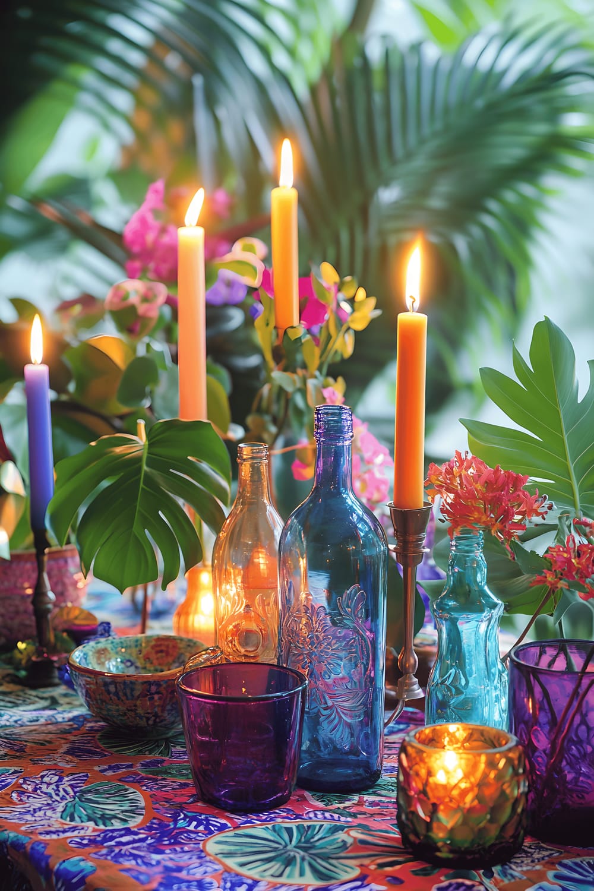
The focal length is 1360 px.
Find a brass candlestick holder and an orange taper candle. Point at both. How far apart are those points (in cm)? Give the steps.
Brass candlestick holder: at (408, 564), depth ≈ 110.4 cm
Orange taper candle: at (410, 395), depth ≈ 110.2 cm
Offset in the image plane ≈ 13.7 cm
Depth offset = 110.4 - 110.2 = 0.2 cm
Distance = sqrt(offset in the image plane^2 + depth offset^2) = sqrt(13.7^2 + 0.2^2) = 13.7 cm
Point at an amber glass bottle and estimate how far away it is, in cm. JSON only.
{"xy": [249, 566], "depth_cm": 115.4}
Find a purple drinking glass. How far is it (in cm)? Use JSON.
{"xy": [243, 732], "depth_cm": 99.2}
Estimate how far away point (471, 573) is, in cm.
105.4
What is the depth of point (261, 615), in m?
1.143
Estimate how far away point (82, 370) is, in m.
1.424
